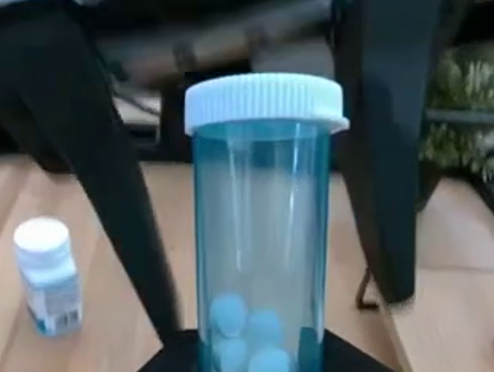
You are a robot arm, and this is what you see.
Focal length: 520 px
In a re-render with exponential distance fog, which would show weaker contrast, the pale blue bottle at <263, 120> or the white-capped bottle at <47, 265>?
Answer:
the white-capped bottle
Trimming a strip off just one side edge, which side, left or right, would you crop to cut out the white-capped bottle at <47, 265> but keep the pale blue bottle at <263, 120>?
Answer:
left
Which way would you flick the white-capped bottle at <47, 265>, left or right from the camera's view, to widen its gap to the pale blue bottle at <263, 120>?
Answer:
left
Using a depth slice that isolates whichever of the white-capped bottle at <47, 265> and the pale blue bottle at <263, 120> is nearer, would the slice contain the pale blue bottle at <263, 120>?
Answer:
yes
